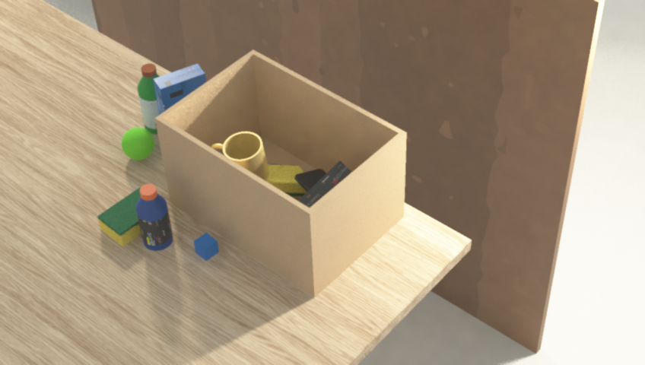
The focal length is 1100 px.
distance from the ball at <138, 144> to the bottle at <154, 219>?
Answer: About 0.25 m apart.
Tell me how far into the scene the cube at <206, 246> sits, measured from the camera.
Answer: Roughly 2.03 m.
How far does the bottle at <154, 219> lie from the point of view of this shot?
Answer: 2.01 m or so.
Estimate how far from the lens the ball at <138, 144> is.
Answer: 2.20 m, roughly.
